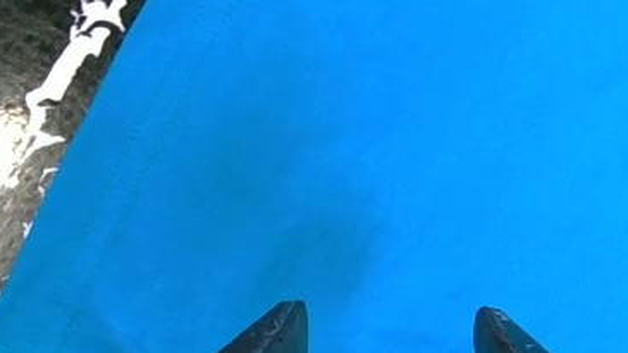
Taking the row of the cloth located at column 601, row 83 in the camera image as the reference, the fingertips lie below it.
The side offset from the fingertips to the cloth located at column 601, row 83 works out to 73 mm right.
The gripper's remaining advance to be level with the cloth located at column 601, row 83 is 117 mm.
